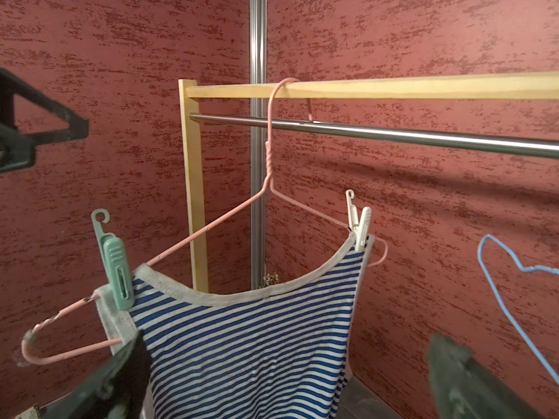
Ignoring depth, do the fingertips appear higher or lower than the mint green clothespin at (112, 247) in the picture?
Lower

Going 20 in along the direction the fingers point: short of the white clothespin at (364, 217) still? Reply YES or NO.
NO

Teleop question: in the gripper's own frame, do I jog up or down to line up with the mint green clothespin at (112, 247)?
Down

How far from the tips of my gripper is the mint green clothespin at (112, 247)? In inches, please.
7.1 in

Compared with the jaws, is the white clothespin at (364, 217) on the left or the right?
Right

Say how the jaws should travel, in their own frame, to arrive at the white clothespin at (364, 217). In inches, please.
Right by 3.8 in, then down by 4.1 in, then forward by 10.0 in

